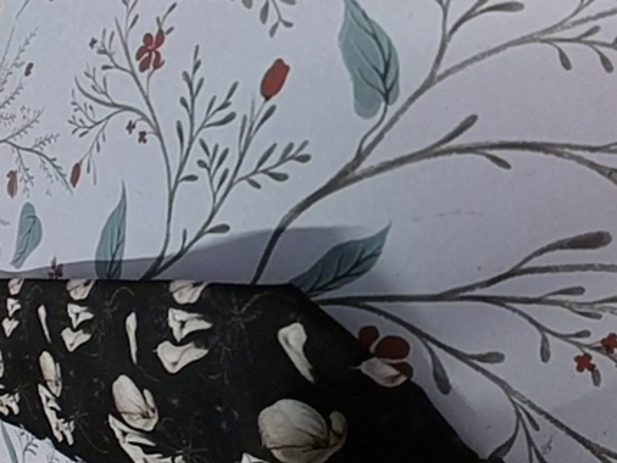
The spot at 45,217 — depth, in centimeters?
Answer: Its depth is about 16.7 cm.
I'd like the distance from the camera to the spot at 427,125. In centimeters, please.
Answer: The depth is 9.4 cm.
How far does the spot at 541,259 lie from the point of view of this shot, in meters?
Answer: Roughly 0.084 m.
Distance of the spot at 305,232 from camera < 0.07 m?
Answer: No
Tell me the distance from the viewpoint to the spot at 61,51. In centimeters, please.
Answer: Around 16.0 cm.
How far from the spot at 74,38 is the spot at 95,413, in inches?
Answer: Roughly 5.0 in.
